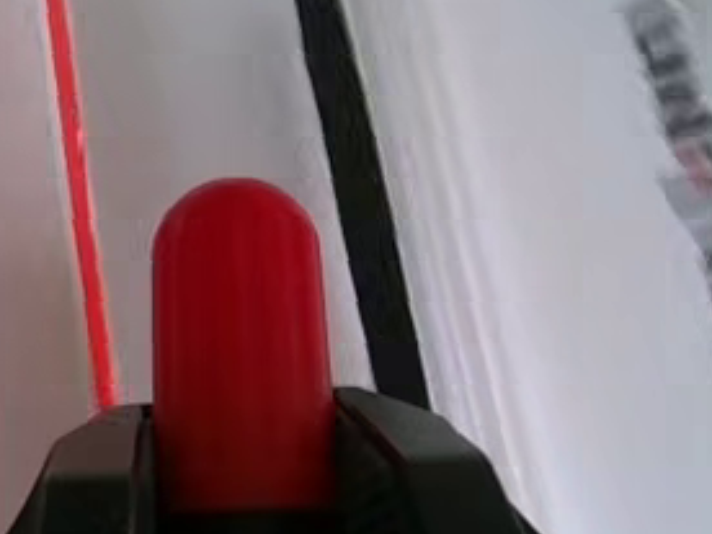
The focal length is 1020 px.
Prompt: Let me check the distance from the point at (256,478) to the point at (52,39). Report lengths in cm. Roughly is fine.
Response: 11 cm

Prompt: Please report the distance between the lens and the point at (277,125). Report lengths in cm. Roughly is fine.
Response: 18 cm

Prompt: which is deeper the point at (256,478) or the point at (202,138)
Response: the point at (202,138)

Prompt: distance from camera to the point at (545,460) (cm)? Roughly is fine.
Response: 15 cm

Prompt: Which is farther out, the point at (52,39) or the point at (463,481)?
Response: the point at (52,39)

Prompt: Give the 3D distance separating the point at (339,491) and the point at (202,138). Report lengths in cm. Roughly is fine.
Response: 10 cm

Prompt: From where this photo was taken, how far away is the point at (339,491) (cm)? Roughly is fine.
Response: 9 cm

